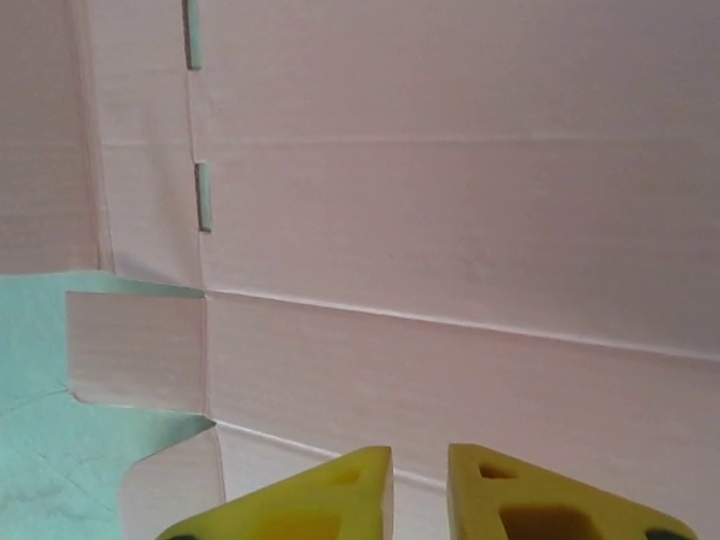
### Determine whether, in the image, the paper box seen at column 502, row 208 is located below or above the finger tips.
Above

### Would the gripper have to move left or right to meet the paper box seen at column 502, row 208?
Right

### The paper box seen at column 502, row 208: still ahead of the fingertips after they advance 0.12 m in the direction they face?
Nope

